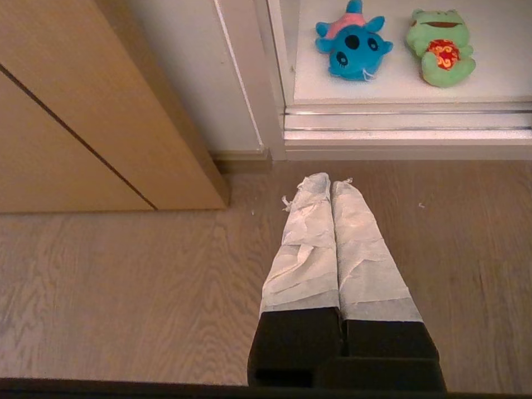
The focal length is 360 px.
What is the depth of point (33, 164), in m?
0.623
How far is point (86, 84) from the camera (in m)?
0.441
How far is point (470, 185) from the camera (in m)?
0.802
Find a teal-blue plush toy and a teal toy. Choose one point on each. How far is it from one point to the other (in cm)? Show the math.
Teal-blue plush toy: at (350, 40), depth ≈ 79.3 cm
Teal toy: at (437, 37), depth ≈ 77.3 cm
Difference in the image plane ≈ 18.5 cm
Depth difference = 79.3 − 77.3 = 2.0 cm
Total distance = √(difference in the image plane² + depth difference²) = √(18.5² + 2.0²) = 18.6 cm
